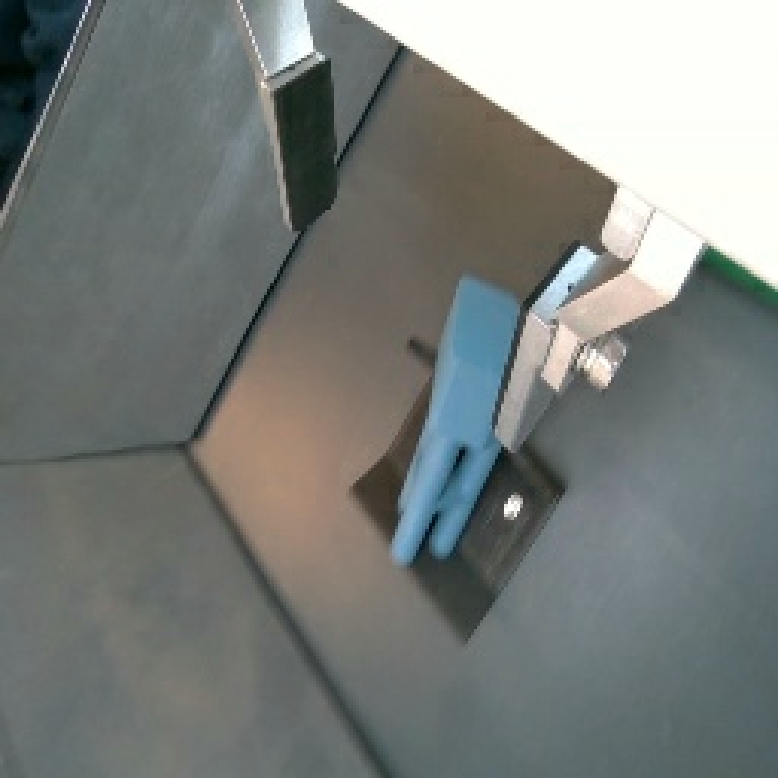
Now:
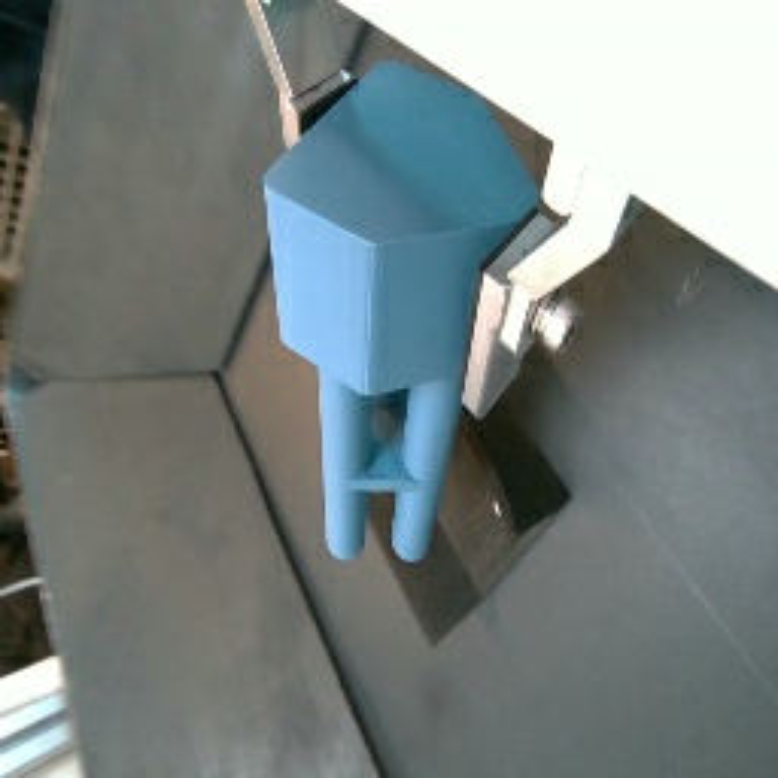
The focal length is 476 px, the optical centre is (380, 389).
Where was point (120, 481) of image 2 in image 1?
[77, 566]
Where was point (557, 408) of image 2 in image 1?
[549, 419]
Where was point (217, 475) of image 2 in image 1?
[194, 546]
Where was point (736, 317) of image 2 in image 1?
[672, 334]
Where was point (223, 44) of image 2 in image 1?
[228, 131]
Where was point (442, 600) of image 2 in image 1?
[467, 601]
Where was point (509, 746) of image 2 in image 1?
[531, 727]
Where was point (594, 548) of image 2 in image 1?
[589, 525]
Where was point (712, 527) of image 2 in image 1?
[675, 485]
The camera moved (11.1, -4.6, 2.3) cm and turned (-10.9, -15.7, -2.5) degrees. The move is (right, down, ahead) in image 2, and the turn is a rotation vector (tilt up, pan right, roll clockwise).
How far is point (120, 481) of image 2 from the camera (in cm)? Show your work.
In image 1: (77, 566)
Lens distortion: small, but non-square pixels can throw off triangulation
Depth by eye ≈ 46.9 cm
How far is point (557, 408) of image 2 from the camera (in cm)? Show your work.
In image 1: (549, 419)
Lens distortion: small
Corrected for the turn = (549, 419) rotated by (10.9, 15.7, 2.5) degrees = (718, 337)
Shift in x = 718 − 557 = 161 px
Pixels from centre = 718 − 380 = 338 px
Depth = (focal length × move right − pixels from centre × move ahead) / shift = (476 × 11.1 − 338 × 2.3) / 161 = (5283.6 − 777.4) / 161 = 4506.2 / 161 = 28.0 cm
